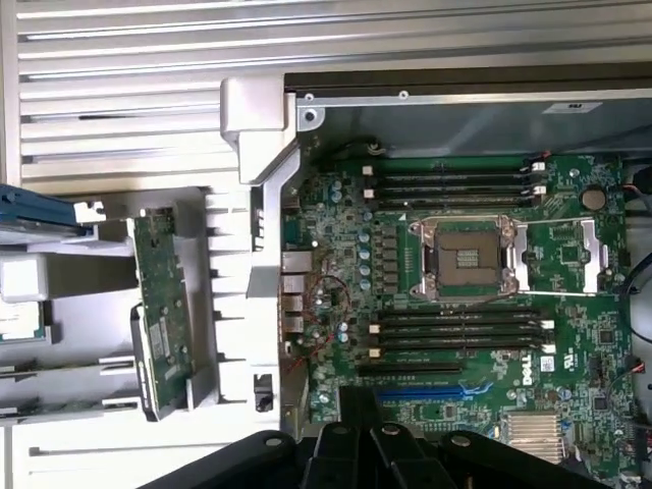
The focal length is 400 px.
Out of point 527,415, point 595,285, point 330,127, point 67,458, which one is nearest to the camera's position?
point 330,127

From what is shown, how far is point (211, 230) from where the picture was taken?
0.385m

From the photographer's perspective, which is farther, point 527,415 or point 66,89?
point 66,89

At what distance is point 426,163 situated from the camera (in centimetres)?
36.0

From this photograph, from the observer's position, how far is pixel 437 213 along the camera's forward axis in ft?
1.180

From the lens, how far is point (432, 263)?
0.357 metres

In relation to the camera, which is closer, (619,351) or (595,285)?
(595,285)

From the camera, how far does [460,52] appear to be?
379mm

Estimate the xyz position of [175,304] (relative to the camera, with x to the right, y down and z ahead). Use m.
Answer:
(-0.125, 0.046, 0.334)

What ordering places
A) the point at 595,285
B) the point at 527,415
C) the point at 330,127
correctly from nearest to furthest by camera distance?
the point at 330,127 → the point at 595,285 → the point at 527,415

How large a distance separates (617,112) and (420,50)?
7.40 inches

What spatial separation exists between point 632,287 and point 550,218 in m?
0.085

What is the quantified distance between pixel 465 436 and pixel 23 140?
465 millimetres

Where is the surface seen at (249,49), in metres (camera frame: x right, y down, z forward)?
(-0.074, -0.195, 0.388)

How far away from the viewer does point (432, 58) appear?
1.246 ft

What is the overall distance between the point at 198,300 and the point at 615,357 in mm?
381

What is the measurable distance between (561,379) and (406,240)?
184mm

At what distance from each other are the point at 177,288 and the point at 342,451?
278mm

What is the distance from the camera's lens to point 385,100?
0.697 feet

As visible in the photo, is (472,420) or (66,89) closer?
(472,420)

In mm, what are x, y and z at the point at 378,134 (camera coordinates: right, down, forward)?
(40, -86, 301)

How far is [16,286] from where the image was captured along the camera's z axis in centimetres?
23.5

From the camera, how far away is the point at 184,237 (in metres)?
0.362
